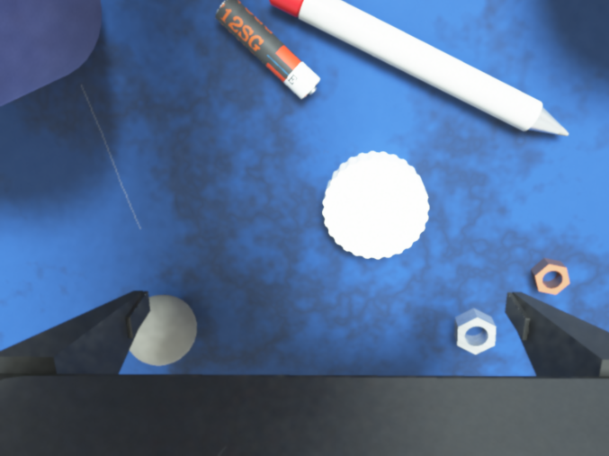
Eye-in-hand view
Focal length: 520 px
1. Next target the battery: what gripper-frame move gets the fingertips there? A rough figure will do.
left 1 inch, up 3 inches, forward 3 inches
2. In this wrist-cam shot, should you move up or down to point straight at the marker?
up
3. Tell me if the tool tip is pointed at the nut at pixel (554, 282) with no more than 1.6 inches of miss.
no
4. Is the cap left or right of the robot hand?
right
5. to point at the nut at pixel (479, 339) how must the gripper move in left right and up down
A rough figure will do.
right 3 inches, down 2 inches
6. Left of the end effector or right of it, where's the ball?
left
